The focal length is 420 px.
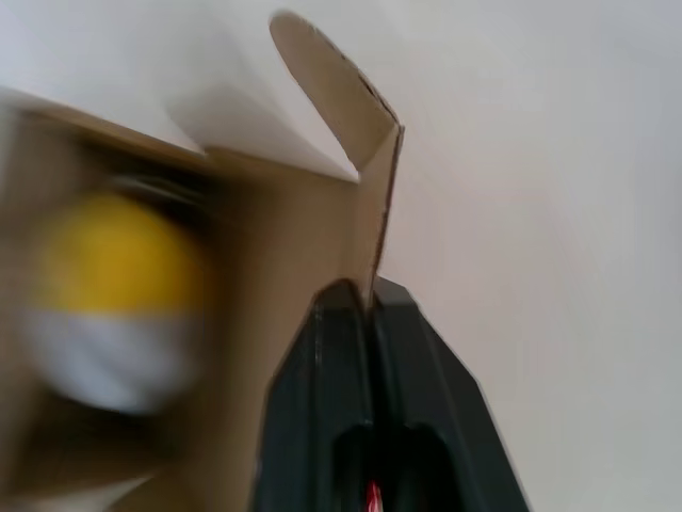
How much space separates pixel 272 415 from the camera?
2.35 inches

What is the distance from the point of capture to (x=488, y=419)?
0.198 feet

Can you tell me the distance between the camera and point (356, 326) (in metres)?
0.070

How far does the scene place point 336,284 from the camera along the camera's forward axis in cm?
8.4

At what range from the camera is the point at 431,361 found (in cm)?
6.5

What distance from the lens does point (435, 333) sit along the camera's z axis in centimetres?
7.0

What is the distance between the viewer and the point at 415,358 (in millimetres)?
64

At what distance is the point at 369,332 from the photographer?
7.1 cm

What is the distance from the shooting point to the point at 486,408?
61 millimetres
